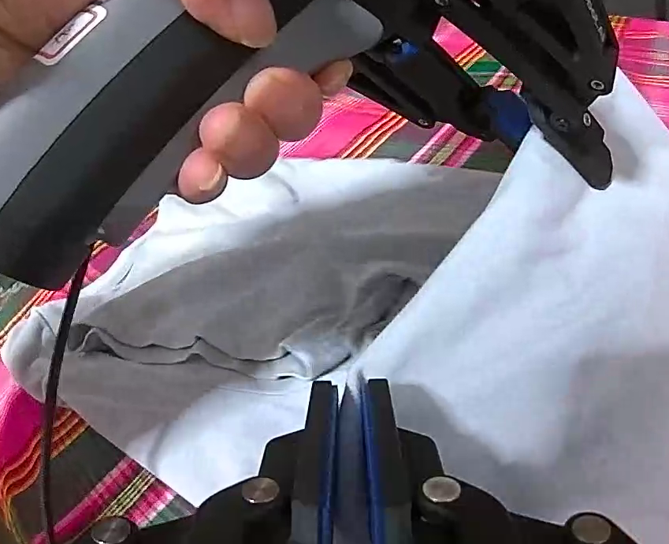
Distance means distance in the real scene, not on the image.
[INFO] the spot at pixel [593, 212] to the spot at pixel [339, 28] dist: 4.6 inches
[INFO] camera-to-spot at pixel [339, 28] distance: 4.4 inches
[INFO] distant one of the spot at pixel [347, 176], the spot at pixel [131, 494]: the spot at pixel [347, 176]
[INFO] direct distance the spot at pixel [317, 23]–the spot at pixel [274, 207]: 7.1 inches
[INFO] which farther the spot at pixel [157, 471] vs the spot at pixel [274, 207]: the spot at pixel [274, 207]
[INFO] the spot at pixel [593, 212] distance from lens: 6.5 inches
